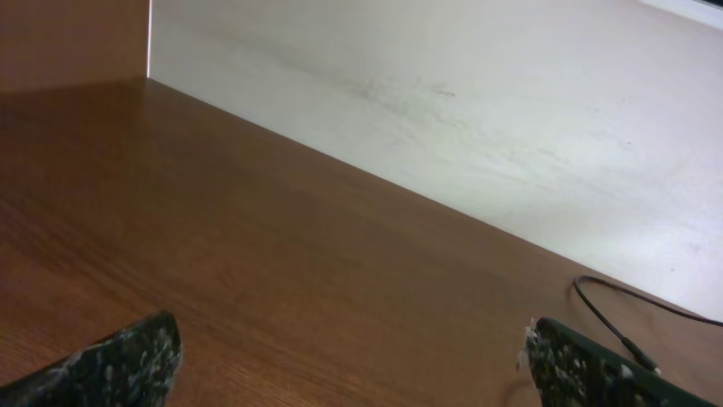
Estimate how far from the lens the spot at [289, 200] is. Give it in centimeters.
48 centimeters
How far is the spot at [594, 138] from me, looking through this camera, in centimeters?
54 centimeters
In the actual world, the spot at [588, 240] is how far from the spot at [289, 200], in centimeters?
48 centimeters
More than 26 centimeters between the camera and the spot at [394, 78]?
yes
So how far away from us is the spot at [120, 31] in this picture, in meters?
0.59 meters
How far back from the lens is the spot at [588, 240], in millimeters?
592 millimeters
